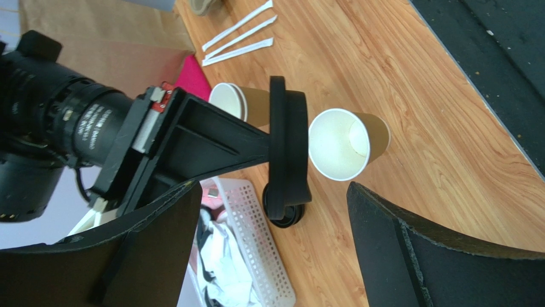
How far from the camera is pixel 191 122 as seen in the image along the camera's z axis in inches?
7.84

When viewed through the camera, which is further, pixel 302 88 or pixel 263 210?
pixel 263 210

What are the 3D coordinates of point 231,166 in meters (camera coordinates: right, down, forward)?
(-0.033, 0.008, 0.203)

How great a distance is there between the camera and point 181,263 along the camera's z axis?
11.9 centimetres

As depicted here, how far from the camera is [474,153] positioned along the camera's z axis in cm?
31.6

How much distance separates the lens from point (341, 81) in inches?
16.51

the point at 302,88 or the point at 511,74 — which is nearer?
the point at 511,74

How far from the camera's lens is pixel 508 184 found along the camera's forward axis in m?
0.30

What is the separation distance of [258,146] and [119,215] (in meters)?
0.11

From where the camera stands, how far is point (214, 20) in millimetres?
611

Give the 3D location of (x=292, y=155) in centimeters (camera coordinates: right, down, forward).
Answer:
(1.1, 0.0, 18.7)

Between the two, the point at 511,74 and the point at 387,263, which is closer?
the point at 387,263

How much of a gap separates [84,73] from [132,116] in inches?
21.56

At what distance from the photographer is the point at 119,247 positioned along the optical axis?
0.242 ft

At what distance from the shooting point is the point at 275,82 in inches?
7.51

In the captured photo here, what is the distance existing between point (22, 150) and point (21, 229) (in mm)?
546

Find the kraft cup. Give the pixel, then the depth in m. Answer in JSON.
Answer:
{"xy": [339, 153], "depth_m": 0.388}

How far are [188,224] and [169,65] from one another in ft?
2.14
